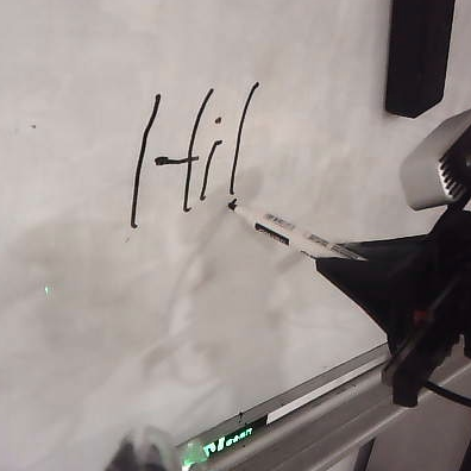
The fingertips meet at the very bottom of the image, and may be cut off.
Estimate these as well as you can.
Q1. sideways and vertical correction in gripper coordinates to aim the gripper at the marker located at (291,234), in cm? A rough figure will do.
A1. The in-plane displacement from the gripper axis to the marker located at (291,234) amounts to 8 cm right and 9 cm down.

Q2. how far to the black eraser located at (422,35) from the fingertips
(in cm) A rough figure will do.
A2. The fingertips are 43 cm from the black eraser located at (422,35).

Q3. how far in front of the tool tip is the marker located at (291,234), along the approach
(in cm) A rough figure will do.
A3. Around 26 cm to go.

